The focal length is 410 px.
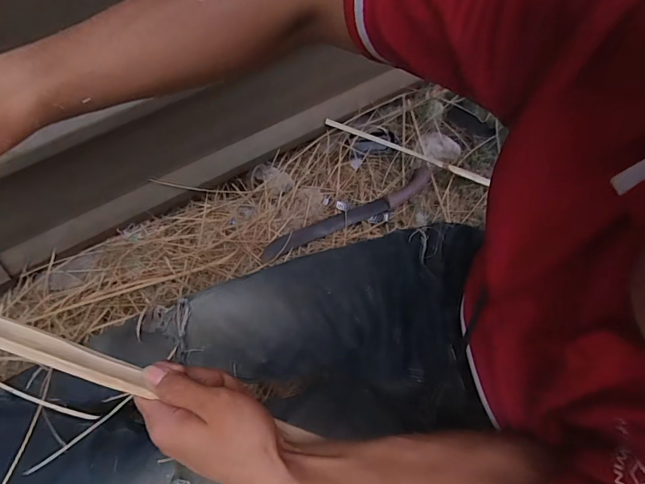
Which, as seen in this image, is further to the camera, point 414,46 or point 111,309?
point 111,309

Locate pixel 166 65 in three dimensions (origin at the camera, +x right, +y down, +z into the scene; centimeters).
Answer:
(-11.6, -13.1, 30.9)

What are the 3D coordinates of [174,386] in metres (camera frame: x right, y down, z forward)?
(-0.110, 0.108, 0.307)

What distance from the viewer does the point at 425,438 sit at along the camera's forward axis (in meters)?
0.36

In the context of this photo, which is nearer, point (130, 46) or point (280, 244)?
point (130, 46)

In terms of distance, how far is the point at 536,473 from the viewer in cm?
35.4

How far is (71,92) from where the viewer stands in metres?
0.29

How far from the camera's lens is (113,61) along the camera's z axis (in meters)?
0.30

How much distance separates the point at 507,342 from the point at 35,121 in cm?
43.0

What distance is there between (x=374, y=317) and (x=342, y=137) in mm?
529

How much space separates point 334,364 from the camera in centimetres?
54.0

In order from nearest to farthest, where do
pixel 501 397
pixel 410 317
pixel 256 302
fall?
pixel 501 397
pixel 410 317
pixel 256 302

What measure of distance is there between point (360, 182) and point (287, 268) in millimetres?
386

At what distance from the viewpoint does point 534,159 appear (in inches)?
10.40

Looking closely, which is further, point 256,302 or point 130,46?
point 256,302

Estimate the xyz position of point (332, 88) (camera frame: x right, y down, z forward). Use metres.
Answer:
(0.020, -0.300, 0.810)

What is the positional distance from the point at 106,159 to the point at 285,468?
622 mm

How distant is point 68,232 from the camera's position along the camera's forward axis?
772mm

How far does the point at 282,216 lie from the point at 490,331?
21.83 inches

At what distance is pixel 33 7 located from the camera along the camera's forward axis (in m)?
0.47

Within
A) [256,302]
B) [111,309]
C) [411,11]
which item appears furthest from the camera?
[111,309]

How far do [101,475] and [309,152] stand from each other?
0.69 metres

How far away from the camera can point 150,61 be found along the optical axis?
11.89 inches
